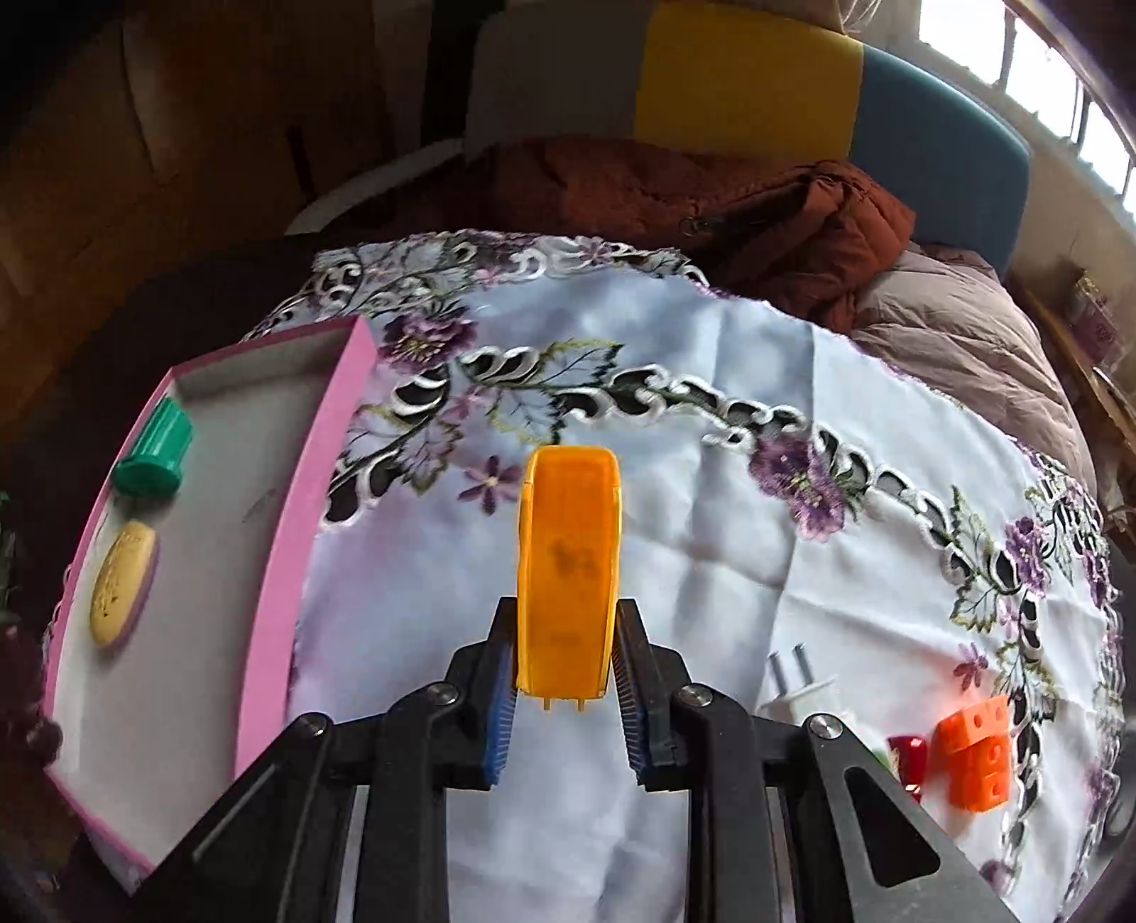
The longest side of the orange plastic case is approximately 70 millimetres.
Looking through the camera, the embroidered white cloth is about 173 millimetres away.
Between the white plug adapter and the brown jacket, the greater distance from the camera belongs to the brown jacket.
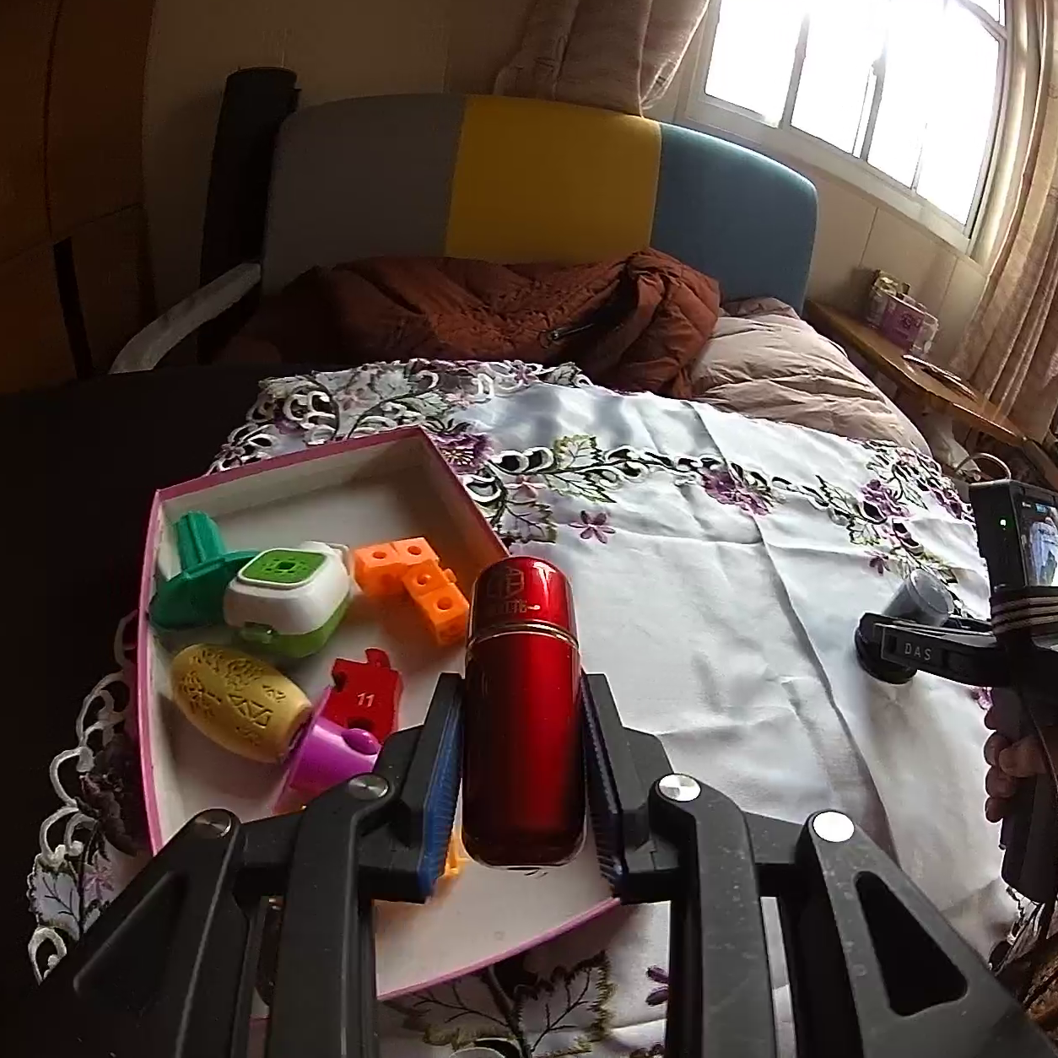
Looking through the camera, the red bottle is about 102 millimetres away.
